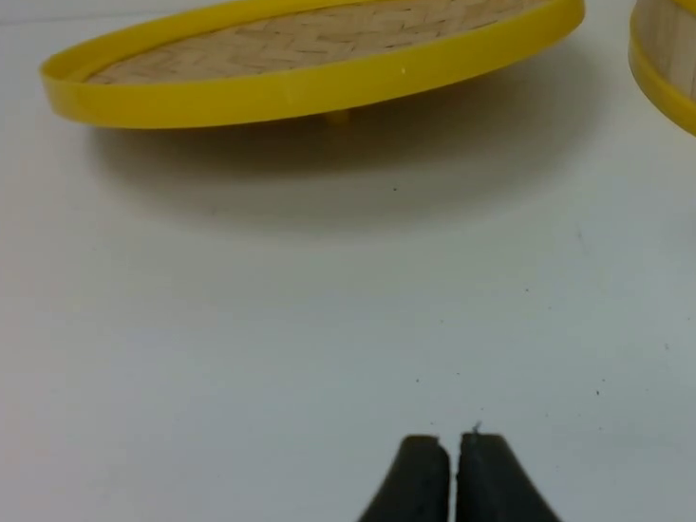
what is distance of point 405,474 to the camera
10.0 centimetres
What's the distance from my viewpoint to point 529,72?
48.0 centimetres
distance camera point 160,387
31.9 centimetres
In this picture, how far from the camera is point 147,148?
45.4 centimetres
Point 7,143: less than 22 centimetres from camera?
no
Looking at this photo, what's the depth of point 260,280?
36.1 centimetres
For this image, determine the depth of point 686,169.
39.2 centimetres
